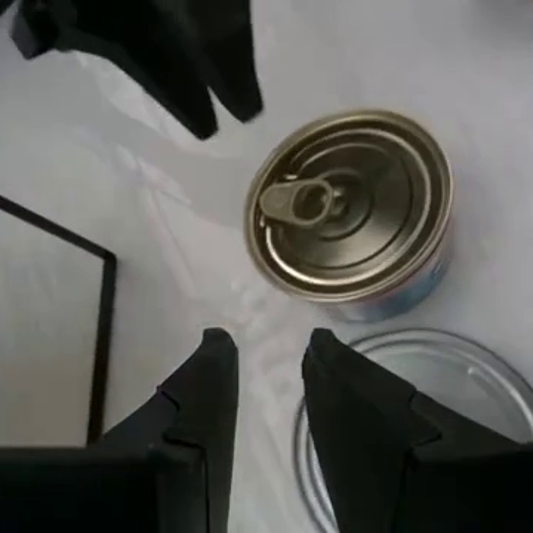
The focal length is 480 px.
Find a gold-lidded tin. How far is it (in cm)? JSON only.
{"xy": [348, 202], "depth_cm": 19.1}
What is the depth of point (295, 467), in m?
0.21
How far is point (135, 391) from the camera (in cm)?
27.0
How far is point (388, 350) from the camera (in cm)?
17.2
